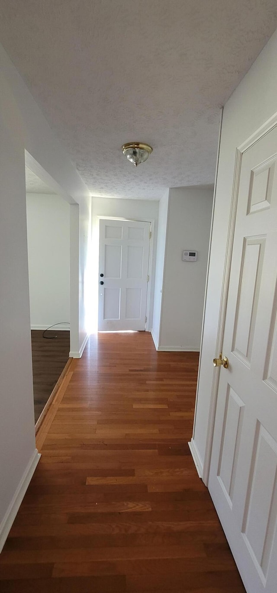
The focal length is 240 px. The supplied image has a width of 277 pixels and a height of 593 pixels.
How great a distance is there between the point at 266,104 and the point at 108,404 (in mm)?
2337

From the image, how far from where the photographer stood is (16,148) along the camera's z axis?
1196 millimetres

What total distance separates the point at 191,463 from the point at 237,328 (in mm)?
1126

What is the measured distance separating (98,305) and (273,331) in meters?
3.51

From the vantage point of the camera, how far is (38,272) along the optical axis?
13.6 feet

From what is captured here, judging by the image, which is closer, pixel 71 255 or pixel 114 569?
pixel 114 569

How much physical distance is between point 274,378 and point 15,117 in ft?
5.41

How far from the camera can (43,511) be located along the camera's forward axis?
1304 millimetres

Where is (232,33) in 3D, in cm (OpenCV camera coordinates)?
(36, -102, 92)

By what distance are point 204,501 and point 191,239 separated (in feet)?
9.16

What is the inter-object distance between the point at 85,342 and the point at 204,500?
2.61m

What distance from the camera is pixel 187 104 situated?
137 centimetres

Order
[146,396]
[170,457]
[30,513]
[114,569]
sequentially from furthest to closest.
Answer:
[146,396] > [170,457] > [30,513] > [114,569]

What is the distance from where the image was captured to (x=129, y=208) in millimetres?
3953

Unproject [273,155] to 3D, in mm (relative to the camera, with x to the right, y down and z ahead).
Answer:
(508, -530, 898)

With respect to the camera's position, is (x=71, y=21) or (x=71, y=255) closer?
(x=71, y=21)

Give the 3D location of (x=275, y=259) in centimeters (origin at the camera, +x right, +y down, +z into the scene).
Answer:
(50, -14, 87)

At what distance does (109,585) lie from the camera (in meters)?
1.03

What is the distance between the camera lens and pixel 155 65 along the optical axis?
1096mm

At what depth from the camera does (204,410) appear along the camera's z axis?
1.56 metres

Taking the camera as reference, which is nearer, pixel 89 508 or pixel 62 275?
pixel 89 508

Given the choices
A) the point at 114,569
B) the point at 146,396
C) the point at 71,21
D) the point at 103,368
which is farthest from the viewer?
the point at 103,368

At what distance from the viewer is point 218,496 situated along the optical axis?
4.29 ft
